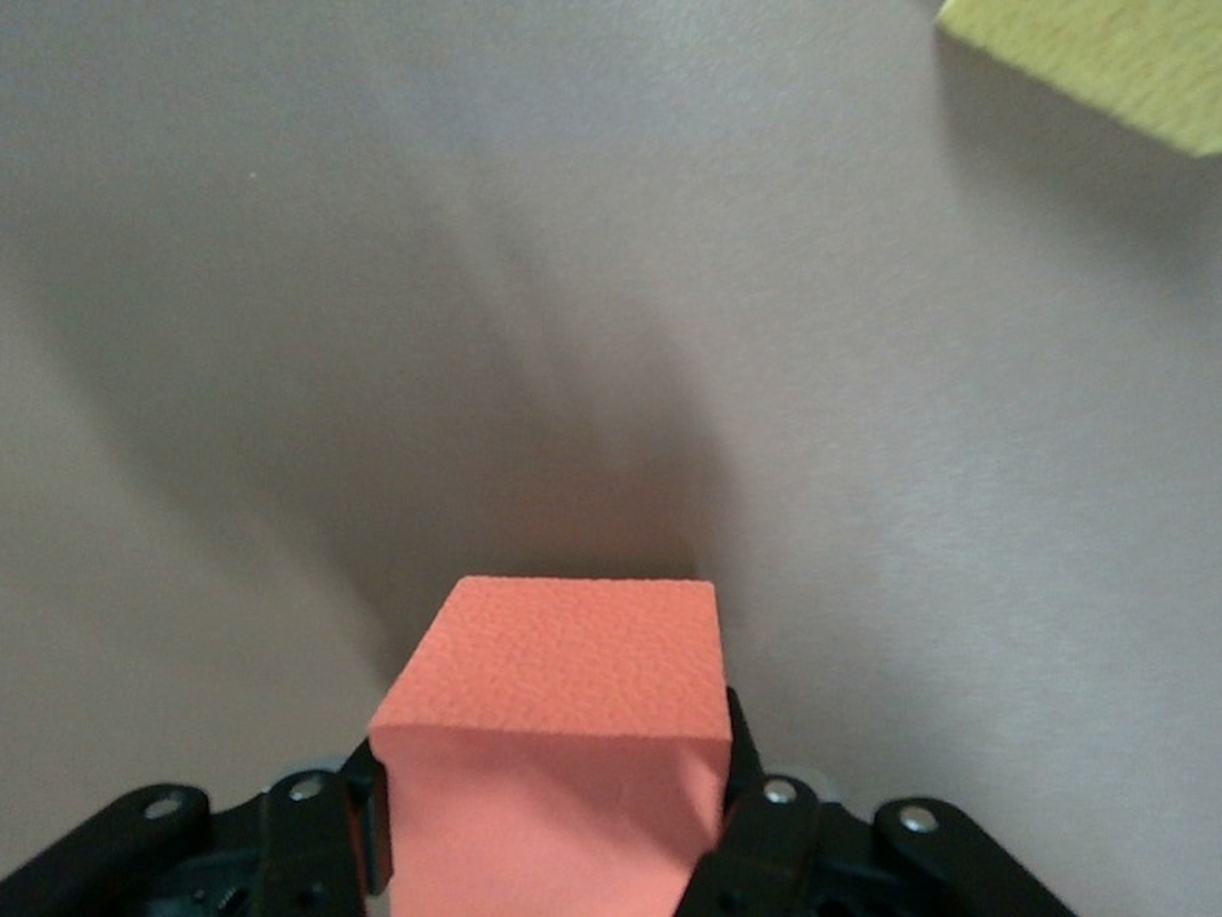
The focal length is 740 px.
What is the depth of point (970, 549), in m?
0.17
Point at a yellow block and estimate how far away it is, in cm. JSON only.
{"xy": [1135, 58], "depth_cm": 12.1}
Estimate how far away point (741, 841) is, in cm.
9.9
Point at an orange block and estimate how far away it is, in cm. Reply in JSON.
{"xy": [548, 736], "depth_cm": 12.1}
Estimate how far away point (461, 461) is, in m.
0.18
